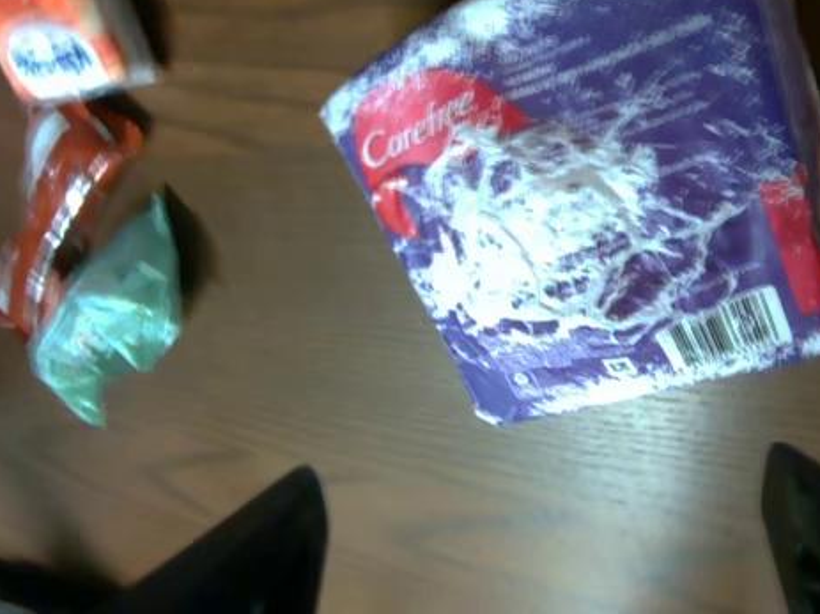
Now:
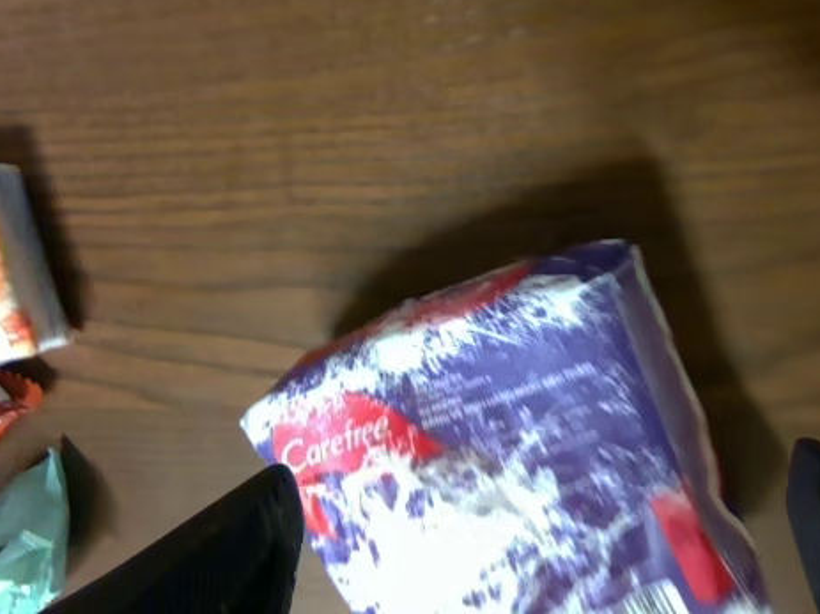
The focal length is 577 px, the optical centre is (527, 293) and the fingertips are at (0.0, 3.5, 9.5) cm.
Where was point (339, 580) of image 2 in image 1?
[421, 286]
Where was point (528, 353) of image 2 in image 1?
[634, 4]
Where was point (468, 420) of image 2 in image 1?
[560, 91]
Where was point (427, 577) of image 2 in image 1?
[511, 266]
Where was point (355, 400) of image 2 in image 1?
[438, 76]
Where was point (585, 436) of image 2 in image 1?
[692, 107]
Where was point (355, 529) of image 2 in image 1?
[437, 225]
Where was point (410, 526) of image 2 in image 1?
[494, 204]
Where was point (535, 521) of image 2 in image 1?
[629, 205]
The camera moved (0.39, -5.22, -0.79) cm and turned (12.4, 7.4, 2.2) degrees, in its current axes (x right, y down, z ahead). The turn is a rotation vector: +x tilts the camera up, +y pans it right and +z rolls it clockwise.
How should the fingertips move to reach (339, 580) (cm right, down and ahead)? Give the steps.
In image 1: (421, 286)
Lens distortion: small
With the camera's turn undone = (421, 286) rotated by (-12.4, -7.4, -2.2) degrees = (340, 420)
Parallax in y = 420 - 580 = -160 px
Pixels from centre = 420 - 293 = 127 px
Depth = (focal length · move down - pixels from centre · move ahead) / parallax = (577 · (-5.22) - 127 · (-0.79)) / (-160) = (-3011.94 - (-100.33)) / (-160) = -2911.61 / (-160) = 18.2 cm
Right of the camera ≈ -6.0 cm
Down from the camera ≈ 9.2 cm
From the fingertips = (right, down, depth) - fingertips = (-6.0, 9.2, 18.2) - (0.0, 3.5, 9.5) = (-6.0, 5.7, 8.7) cm
Between the fingers? no
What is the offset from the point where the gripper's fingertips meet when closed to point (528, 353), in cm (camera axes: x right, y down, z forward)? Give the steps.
In image 1: (634, 4)
Lens distortion: small
With the camera's turn undone = (634, 4) rotated by (-12.4, -7.4, -2.2) degrees = (545, 148)
Parallax in y = 148 - 353 = -205 px
Pixels from centre = 148 - 293 = -145 px
Depth = (focal length · move down - pixels from centre · move ahead) / parallax = (577 · (-5.22) - (-145) · (-0.79)) / (-205) = (-3011.94 - 114.55) / (-205) = -3126.49 / (-205) = 15.3 cm
Right of the camera = (x - centre x) · depth / focal length = (528 - 527) · 15.3 / 577 = 0.0 cm
Down from the camera = (y - centre y) · depth / focal length = (353 - 293) · 15.3 / 577 = 1.6 cm
From the fingertips = (right, down, depth) - fingertips = (0.0, 1.6, 15.3) - (0.0, 3.5, 9.5) = (0.0, -1.9, 5.8) cm
Between the fingers? no
